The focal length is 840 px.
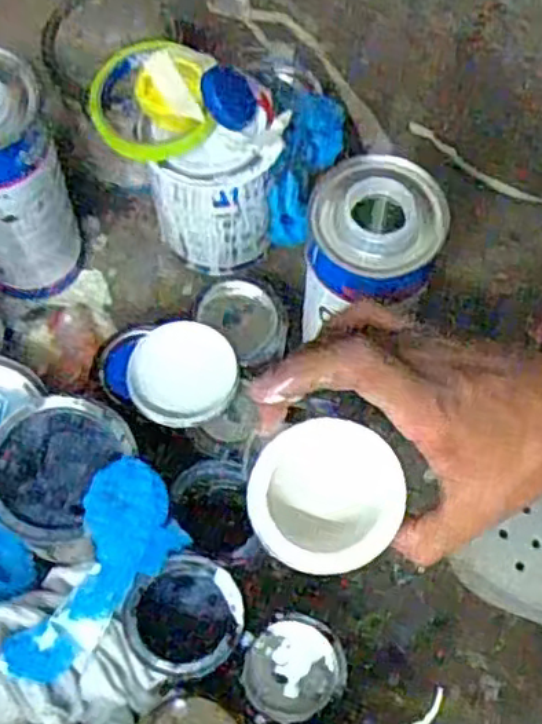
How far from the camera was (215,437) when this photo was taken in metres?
0.593

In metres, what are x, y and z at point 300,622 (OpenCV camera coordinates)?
(0.020, 0.174, 0.555)

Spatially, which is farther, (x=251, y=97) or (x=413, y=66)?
(x=413, y=66)

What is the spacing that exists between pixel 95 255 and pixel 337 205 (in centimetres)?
28.7

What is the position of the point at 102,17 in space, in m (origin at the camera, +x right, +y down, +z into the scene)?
(-0.127, -0.260, 0.657)

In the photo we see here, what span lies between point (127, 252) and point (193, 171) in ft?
0.490

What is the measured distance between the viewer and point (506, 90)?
80.2 cm

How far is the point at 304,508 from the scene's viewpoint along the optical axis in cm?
44.3

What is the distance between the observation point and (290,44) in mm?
814

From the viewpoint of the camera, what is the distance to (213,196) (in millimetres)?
617

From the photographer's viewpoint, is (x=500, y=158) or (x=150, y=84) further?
(x=500, y=158)

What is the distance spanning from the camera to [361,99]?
796 millimetres

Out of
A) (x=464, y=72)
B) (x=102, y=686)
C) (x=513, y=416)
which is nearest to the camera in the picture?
(x=513, y=416)

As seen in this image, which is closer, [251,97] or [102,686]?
[102,686]

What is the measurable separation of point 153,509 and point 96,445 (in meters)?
0.072

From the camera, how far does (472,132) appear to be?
2.589 ft

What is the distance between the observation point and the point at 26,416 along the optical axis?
0.556 meters

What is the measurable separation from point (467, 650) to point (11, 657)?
1.055ft

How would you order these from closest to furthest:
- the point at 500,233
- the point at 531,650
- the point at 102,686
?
the point at 102,686 < the point at 531,650 < the point at 500,233

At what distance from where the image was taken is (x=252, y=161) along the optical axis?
1.962 ft

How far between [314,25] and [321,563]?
597 millimetres

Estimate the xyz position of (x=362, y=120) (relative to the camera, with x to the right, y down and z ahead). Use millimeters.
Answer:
(85, -222, 791)

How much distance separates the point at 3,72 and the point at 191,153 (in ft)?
0.432
